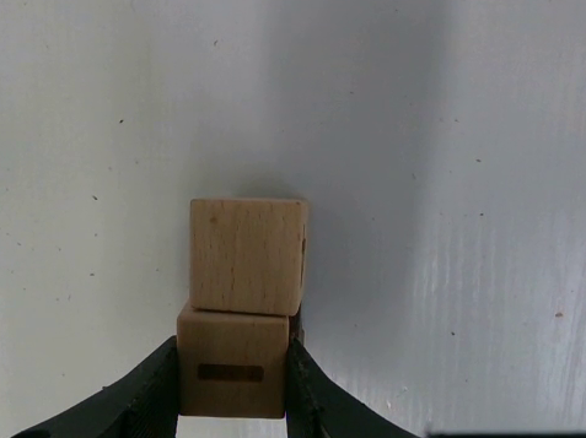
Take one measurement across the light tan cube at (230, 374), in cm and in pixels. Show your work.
Actual size ≈ 2.9 cm
Opposite edges: (228, 416), (233, 314)
Size in the image = √((233 - 228)² + (416 - 314)²) = 102 px
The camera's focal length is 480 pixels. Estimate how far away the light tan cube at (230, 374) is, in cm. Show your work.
Distance = focal length × actual size / size in the image = 480 × 2.9 / 102 = 13.6 cm
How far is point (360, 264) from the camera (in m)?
0.180
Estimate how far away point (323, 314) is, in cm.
18.6
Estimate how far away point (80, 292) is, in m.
0.203
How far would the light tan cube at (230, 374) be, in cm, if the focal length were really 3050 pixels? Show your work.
Distance = focal length × actual size / size in the image = 3050 × 2.9 / 102 = 86.7 cm
